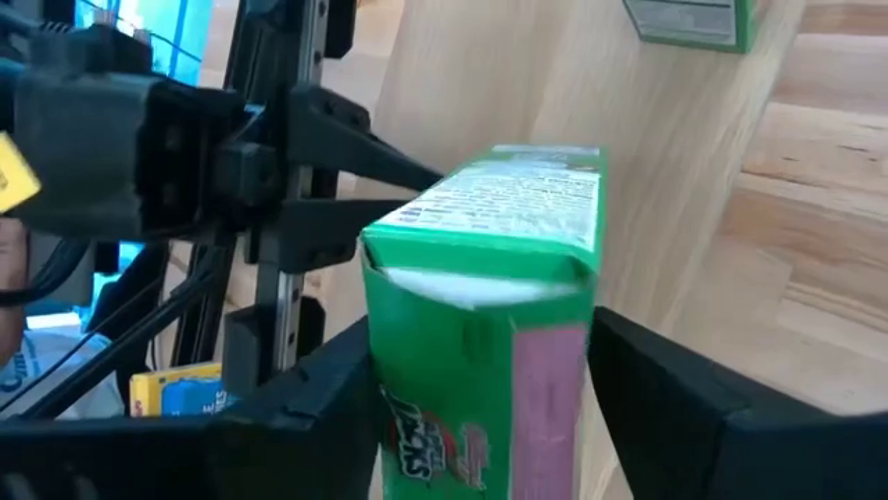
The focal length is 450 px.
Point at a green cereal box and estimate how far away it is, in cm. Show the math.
Location: (482, 256)
Endpoints: (369, 322), (588, 322)
Apparent size = 588 − 369 = 219 px
Real size ≈ 3.6 cm
Distance from the camera = focal length × real size ÷ apparent size = 450 × 3.6 ÷ 219 = 7.4 cm
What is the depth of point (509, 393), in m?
0.07
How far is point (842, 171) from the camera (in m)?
0.27
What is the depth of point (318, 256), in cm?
18.0
